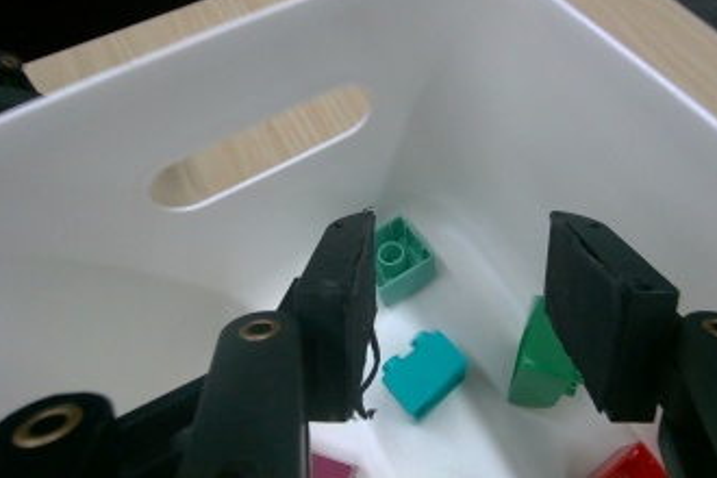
The estimated width of the teal block at x=424, y=370 is 3.2cm.
The picture puts the teal block at x=424, y=370 at a depth of 19.6cm.
Seen from the camera, the dark green block at x=537, y=374 lies at a depth of 17.9cm.
The vector from the teal block at x=424, y=370 to the studded green block at x=400, y=259 has a length of 5.4cm.
